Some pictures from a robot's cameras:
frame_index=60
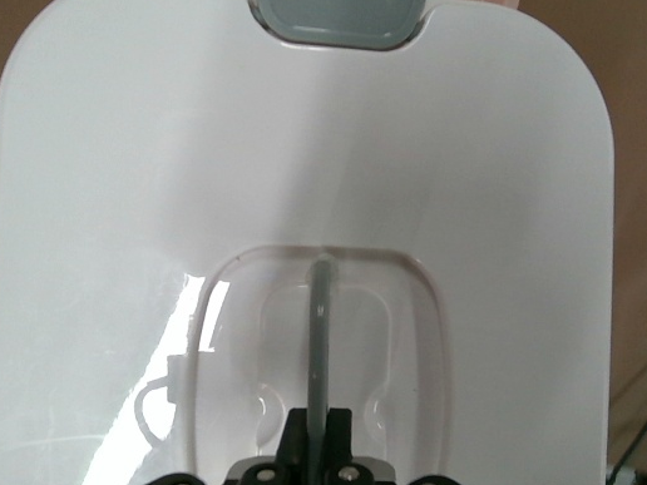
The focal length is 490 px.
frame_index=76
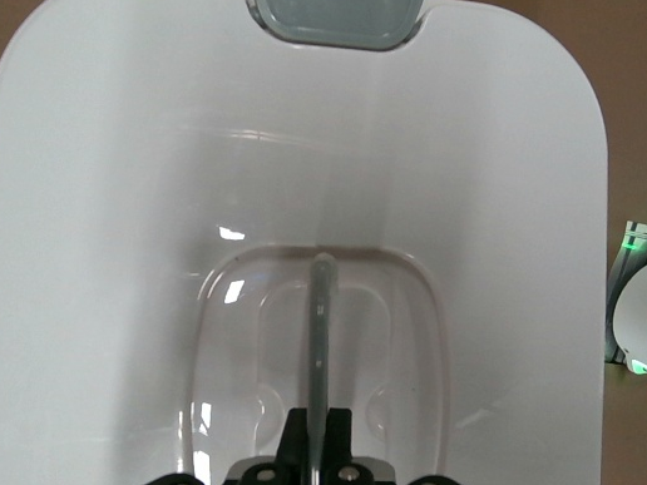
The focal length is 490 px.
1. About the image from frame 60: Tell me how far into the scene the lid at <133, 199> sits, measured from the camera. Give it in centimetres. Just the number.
18.2
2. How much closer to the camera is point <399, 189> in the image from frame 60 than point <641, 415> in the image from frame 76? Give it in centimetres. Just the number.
41.3
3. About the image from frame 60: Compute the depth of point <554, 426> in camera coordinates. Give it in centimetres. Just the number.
19.3
